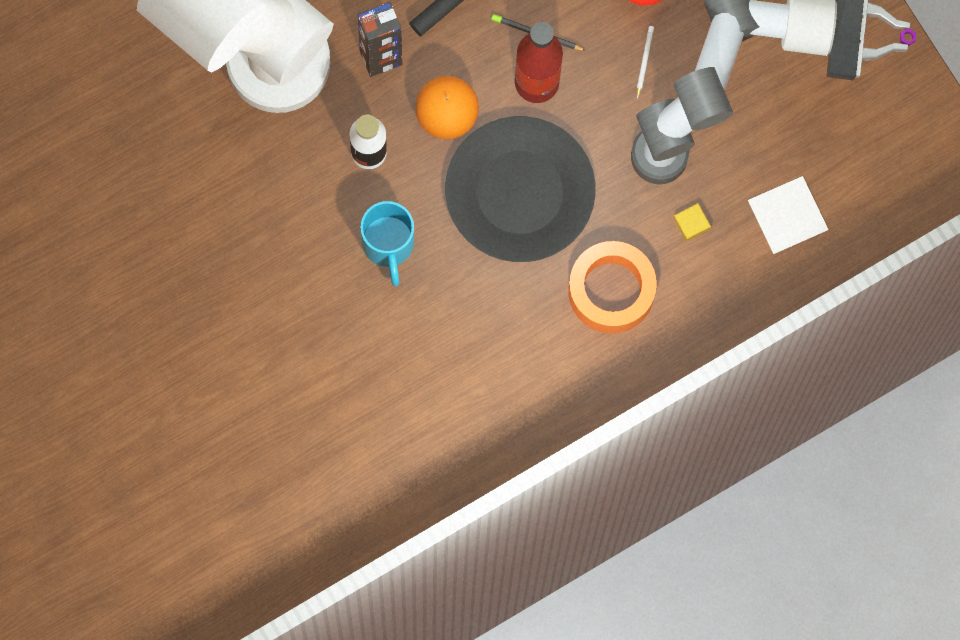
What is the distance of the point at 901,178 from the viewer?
5.275m

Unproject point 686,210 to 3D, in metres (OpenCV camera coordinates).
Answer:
(0.273, -0.145, 5.242)

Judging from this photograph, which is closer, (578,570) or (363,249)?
(363,249)

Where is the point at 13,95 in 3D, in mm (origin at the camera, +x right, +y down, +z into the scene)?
(-622, -299, 5283)

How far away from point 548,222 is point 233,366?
458 millimetres

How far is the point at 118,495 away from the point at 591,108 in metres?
0.813

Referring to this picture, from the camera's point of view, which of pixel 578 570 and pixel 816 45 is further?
pixel 578 570

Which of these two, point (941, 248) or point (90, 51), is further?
point (90, 51)

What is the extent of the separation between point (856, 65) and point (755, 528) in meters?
1.077

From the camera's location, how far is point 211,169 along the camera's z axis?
207.28 inches

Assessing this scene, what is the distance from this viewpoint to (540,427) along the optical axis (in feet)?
17.053

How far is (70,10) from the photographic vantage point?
5.308m

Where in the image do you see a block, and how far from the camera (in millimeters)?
[692,222], 5239 millimeters

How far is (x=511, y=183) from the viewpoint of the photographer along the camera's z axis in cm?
526.2

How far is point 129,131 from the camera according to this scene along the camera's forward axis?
5.274m

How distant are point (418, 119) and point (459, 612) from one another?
73.9cm

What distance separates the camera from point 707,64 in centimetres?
505.6

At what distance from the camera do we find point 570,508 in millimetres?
5188

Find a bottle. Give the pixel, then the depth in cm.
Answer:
[538, 64], 513.5 cm
